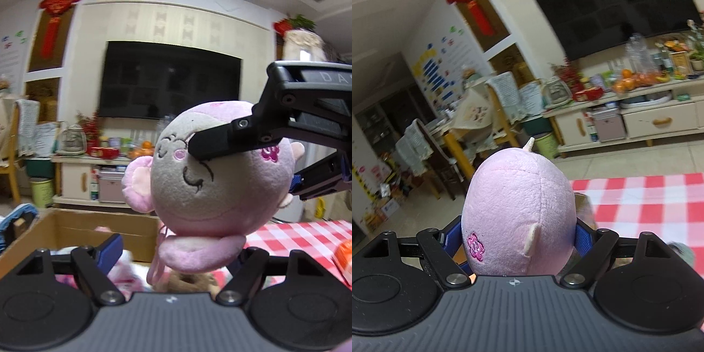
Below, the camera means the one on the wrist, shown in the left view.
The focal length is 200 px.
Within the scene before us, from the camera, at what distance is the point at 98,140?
4.814 ft

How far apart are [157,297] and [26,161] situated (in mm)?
1679

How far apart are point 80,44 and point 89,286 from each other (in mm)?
1882

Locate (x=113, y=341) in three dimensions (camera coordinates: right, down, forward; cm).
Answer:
(-1.7, 4.4, 3.9)

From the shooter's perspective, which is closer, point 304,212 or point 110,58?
point 110,58

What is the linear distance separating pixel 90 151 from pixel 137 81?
651mm

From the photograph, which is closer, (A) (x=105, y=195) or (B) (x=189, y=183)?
(B) (x=189, y=183)

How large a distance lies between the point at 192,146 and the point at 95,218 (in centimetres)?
27.5

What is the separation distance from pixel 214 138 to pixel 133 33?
177.6cm

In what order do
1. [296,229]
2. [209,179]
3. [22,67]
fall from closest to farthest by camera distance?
[209,179] → [296,229] → [22,67]

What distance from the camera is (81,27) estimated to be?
1.26 metres

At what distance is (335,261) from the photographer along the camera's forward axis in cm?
35.1

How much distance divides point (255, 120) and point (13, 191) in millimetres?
1613

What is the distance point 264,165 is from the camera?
0.11 metres

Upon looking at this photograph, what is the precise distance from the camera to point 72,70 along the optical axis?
4.482 feet

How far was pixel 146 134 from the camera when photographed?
160.6 cm

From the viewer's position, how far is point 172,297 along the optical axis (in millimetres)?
58

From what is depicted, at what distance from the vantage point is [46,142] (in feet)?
4.55

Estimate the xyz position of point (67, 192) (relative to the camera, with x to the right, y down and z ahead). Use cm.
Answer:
(-80.0, 10.7, 133.9)

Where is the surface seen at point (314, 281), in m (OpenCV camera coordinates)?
(0.053, 0.039, 0.055)

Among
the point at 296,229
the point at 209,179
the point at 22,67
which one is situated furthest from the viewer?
the point at 22,67

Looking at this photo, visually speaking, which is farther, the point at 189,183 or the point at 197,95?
the point at 197,95

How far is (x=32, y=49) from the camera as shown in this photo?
1.21 metres
